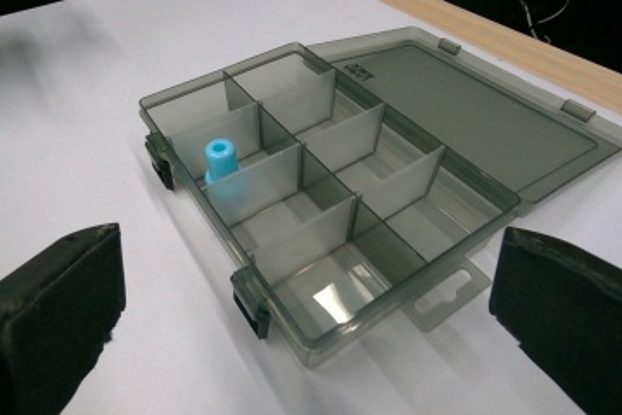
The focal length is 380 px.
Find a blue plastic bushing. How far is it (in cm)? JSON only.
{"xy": [222, 161], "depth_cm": 21.5}
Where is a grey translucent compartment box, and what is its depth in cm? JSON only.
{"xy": [456, 127], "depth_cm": 27.0}
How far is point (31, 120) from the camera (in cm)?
31.2
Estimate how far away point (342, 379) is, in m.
0.171
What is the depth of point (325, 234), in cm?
19.3
